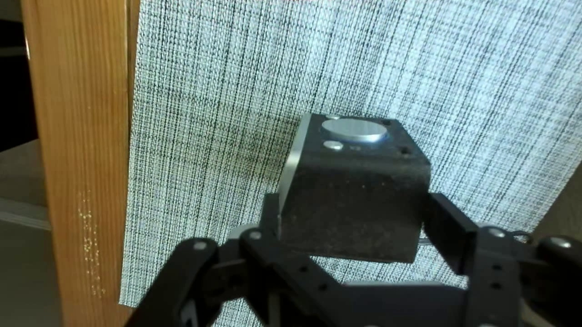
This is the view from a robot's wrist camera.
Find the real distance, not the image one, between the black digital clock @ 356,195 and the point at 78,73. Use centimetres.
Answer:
Approximately 23.8 cm
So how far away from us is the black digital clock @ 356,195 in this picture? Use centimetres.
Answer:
Approximately 15.4 cm
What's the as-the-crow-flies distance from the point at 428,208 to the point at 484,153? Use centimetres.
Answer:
Approximately 13.3 cm
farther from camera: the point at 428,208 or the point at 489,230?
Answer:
The point at 428,208
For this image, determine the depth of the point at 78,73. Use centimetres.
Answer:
Approximately 25.9 cm
